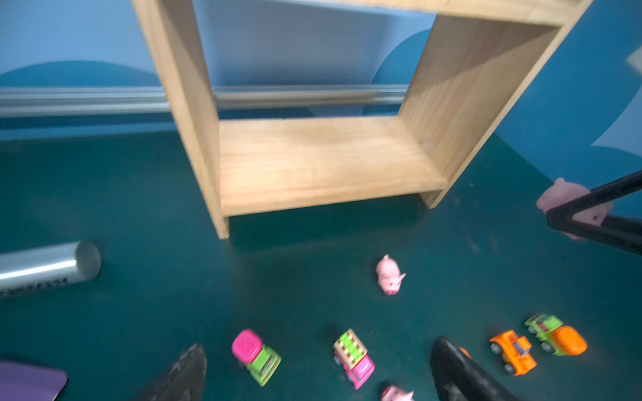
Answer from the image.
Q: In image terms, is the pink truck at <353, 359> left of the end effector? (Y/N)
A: N.
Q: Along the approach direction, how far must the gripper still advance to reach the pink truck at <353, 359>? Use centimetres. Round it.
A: 9 cm.
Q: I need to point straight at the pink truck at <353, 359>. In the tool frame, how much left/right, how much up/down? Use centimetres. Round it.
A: 4 cm to the right / 15 cm down.
